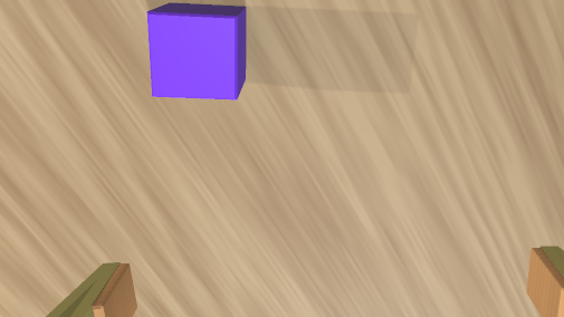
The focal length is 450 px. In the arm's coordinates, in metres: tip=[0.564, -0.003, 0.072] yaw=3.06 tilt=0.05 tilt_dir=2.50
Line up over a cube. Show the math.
Cube: pixel (197, 50)
Spot straight below the gripper: (311, 88)
Offset right in the picture: about -0.053 m
Offset up in the picture: about 0.033 m
Picture right, in the arm's axes = (cos(yaw), sin(yaw)) = (cos(3.06), sin(3.06)) = (-0.997, 0.082)
Picture up, in the arm's axes = (-sin(yaw), cos(yaw)) = (-0.082, -0.997)
Move = offset right * picture right + offset up * picture up = -0.053 * (-0.997, 0.082) + 0.033 * (-0.082, -0.997) = (0.050, -0.037) m
Target = tip + move = (0.564, -0.003) + (0.050, -0.037) = (0.614, -0.040) m
Length of the move = sqrt(0.050^2 + (-0.037)^2) = 0.062 m
Lined up already (within 0.02 m)? 0.062 >= 0.02, so no
